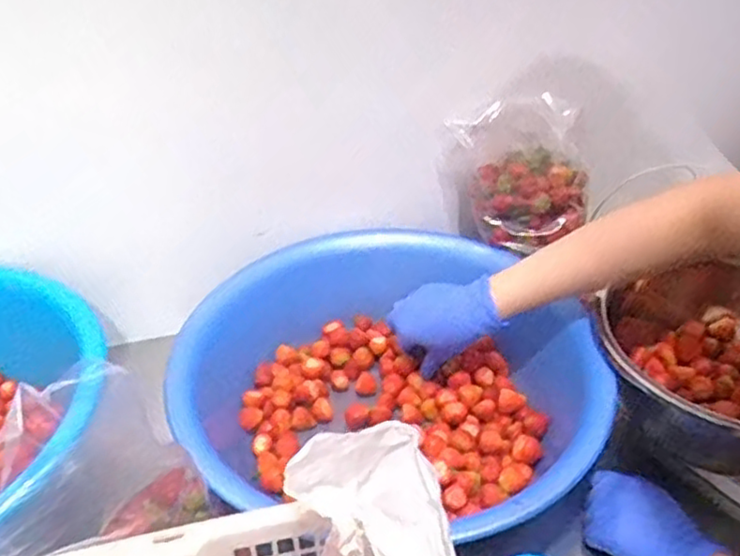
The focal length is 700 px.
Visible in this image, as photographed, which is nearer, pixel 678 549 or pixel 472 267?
pixel 678 549

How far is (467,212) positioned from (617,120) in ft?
0.639

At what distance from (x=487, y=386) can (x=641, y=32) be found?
0.366 m

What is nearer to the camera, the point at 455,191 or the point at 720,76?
the point at 720,76

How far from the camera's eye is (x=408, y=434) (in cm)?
44.0

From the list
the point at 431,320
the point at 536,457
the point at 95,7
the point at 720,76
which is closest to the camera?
the point at 720,76

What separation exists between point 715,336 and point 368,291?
1.306 feet

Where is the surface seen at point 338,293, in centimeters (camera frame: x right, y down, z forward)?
(-3.8, 1.8, 82.8)

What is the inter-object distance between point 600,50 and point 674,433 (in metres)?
0.375

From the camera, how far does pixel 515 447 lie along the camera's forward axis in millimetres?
663

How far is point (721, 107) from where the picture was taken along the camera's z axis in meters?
0.584

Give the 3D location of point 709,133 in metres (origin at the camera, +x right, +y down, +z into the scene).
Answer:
(0.306, -0.130, 0.629)

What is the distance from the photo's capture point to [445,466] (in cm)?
63.8

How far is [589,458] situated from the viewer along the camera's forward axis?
56.8 cm

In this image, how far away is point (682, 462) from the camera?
2.217 feet

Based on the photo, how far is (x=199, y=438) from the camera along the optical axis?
0.603 m

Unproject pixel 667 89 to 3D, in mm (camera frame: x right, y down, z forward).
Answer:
(266, -169, 624)

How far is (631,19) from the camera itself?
0.618 meters

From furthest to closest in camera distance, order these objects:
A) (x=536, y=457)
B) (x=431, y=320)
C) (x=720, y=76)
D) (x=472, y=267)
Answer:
(x=472, y=267) → (x=431, y=320) → (x=536, y=457) → (x=720, y=76)

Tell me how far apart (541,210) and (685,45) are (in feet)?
0.816

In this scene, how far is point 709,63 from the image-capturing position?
1.797 ft

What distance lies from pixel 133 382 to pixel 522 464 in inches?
17.52

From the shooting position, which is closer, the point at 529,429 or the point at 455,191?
the point at 529,429
